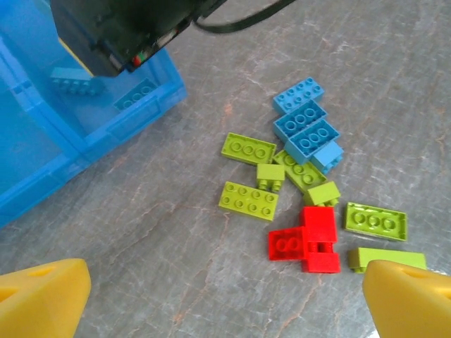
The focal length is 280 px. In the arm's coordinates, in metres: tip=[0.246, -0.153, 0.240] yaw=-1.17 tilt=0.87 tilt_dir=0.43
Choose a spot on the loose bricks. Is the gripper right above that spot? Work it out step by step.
Loose bricks: pixel (303, 183)
Going straight down, the gripper lands at: (235, 286)
Offset right in the image ~ 0.085 m
Offset up in the image ~ 0.115 m
Image right, in the arm's axes = (cos(yaw), sin(yaw)) = (cos(-1.17), sin(-1.17)) = (0.390, -0.921)
Image up, in the arm's axes = (-sin(yaw), cos(yaw)) = (0.921, 0.390)
Move = offset right * image right + offset up * image up = 0.085 * (0.390, -0.921) + 0.115 * (0.921, 0.390) = (0.139, -0.033) m
New position = tip + move = (0.246, -0.153) + (0.139, -0.033) = (0.385, -0.186) m
Distance to move = sqrt(0.139**2 + (-0.033)**2) = 0.143 m
Lined up (within 0.02 m)? 0.143 >= 0.02, so no
